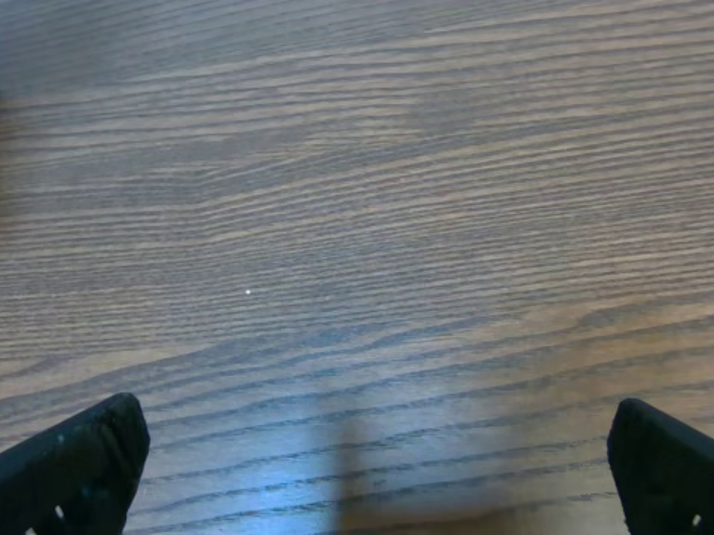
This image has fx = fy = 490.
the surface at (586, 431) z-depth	17.0 cm
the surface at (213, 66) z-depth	28.0 cm
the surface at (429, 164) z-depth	22.8 cm
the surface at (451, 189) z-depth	22.0 cm
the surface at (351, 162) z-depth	23.6 cm
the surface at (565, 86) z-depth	23.4 cm
